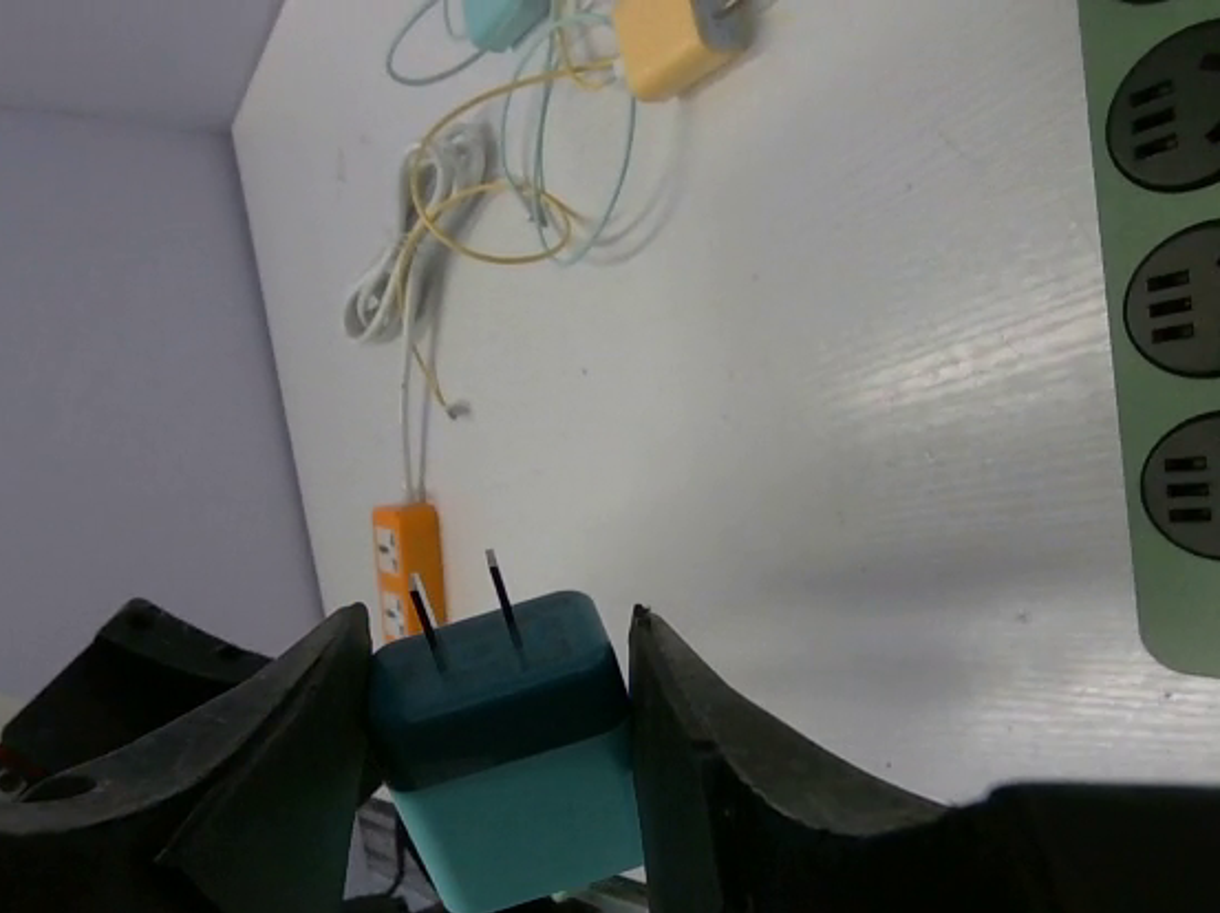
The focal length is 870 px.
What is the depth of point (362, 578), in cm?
77.1
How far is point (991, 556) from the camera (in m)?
0.287
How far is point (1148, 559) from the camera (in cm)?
22.2
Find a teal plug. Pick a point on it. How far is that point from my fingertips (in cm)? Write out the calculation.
Where the fingertips would meet: at (500, 632), depth ≈ 14.9 cm
Teal plug: at (501, 739), depth ≈ 12.9 cm
Forward = object depth - fingertip depth = 12.9 - 14.9 = -2.0 cm
Right of the fingertips ≈ 0.1 cm
Down from the fingertips ≈ 1.4 cm
Total distance = √(forward² + right² + down²) = √((-2.0)² + 0.1² + 1.4²) = 2.4 cm
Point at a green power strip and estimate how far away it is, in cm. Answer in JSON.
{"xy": [1148, 49], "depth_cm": 20.5}
